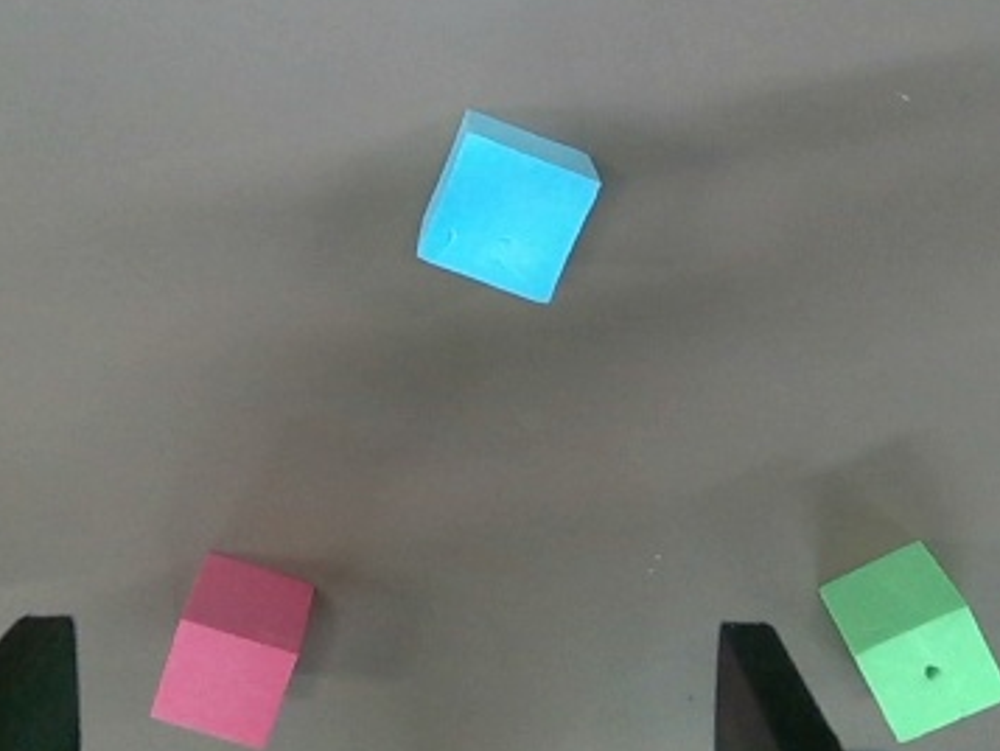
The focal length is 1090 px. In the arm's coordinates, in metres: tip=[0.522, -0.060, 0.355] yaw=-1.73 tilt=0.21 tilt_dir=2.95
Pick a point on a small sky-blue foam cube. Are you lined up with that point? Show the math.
Small sky-blue foam cube: pixel (514, 194)
Going straight down, the gripper lands at: (448, 172)
Error right in the picture ≈ 0.027 m
Error up in the picture ≈ -0.010 m
Picture right, in the arm's axes = (cos(yaw), sin(yaw)) = (cos(-1.73), sin(-1.73)) = (-0.159, -0.987)
Picture up, in the arm's axes = (-sin(yaw), cos(yaw)) = (0.987, -0.159)
Move = error right × picture right + error up × picture up = 0.027 × (-0.159, -0.987) + (-0.010) × (0.987, -0.159) = (-0.014, -0.025) m
Goal = tip + move = (0.522, -0.060) + (-0.014, -0.025) = (0.508, -0.085) m
Length of the move = √((-0.014)² + (-0.025)²) = 0.029 m
Lined up (within 0.02 m)? 0.029 ≥ 0.02, so no
